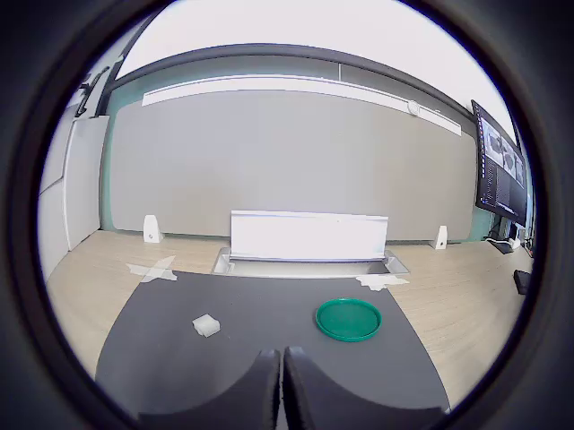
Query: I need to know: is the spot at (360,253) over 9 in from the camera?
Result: yep
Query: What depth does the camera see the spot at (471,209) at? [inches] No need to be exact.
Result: 21
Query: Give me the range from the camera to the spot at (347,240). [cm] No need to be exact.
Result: 50
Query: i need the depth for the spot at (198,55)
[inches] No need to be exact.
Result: 15
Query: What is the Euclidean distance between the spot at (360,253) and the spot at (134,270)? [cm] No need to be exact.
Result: 45
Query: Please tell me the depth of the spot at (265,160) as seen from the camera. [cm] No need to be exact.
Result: 46
